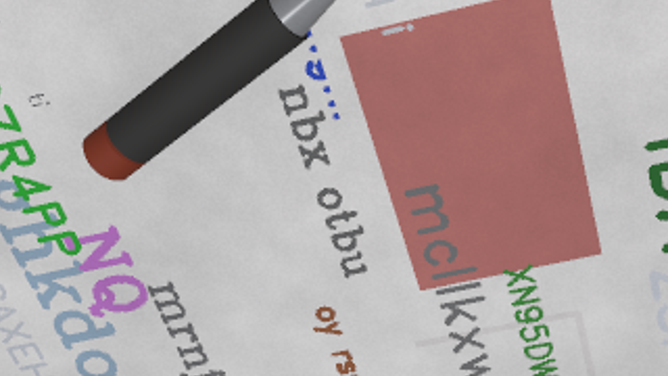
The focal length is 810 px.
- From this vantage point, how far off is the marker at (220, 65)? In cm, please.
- About 20.6 centimetres
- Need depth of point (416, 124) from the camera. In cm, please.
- About 22.3 centimetres
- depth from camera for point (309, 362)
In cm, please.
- About 26.9 centimetres
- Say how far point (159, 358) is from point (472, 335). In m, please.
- About 0.101 metres
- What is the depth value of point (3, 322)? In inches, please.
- About 10.8 inches
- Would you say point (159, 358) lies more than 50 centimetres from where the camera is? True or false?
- False
